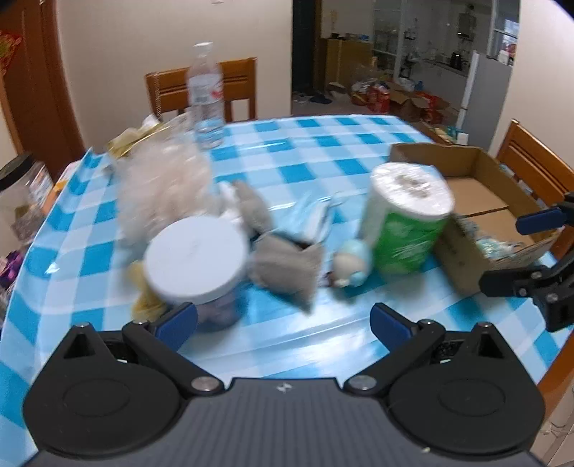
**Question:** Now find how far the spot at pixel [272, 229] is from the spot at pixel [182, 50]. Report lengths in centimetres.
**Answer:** My estimate is 191.3 centimetres.

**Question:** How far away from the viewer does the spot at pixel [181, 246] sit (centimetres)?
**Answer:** It's about 23.7 centimetres away.

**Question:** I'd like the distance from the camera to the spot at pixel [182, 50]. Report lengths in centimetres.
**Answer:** Looks like 146.8 centimetres.

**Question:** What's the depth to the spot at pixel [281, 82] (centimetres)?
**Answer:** 189.2 centimetres or so.

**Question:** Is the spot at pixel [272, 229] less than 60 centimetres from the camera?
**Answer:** Yes

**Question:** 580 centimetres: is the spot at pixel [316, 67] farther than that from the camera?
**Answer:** No

